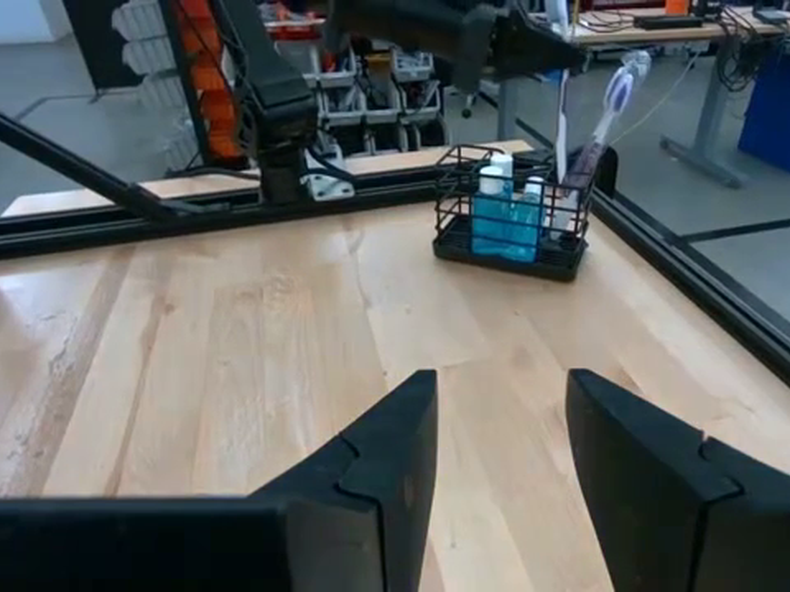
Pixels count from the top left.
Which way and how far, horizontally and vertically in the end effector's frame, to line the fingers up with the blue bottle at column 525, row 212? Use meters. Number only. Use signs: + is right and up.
(0.062, -0.048)

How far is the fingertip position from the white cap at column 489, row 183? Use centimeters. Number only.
42.9

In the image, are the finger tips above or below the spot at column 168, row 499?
above

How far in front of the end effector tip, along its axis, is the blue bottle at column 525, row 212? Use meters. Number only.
0.418

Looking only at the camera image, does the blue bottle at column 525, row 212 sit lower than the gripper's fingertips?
no

